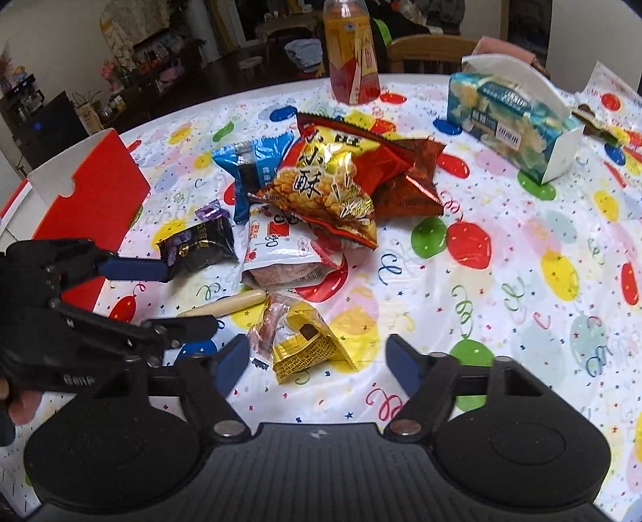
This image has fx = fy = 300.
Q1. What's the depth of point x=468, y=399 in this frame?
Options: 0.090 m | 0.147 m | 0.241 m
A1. 0.147 m

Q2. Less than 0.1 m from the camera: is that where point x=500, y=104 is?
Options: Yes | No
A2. No

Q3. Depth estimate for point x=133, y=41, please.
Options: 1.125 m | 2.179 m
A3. 2.179 m

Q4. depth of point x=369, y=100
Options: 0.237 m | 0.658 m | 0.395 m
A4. 0.395 m

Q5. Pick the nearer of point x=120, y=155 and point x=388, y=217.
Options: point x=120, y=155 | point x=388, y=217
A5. point x=388, y=217

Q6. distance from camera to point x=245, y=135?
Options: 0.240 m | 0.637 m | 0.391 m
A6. 0.391 m

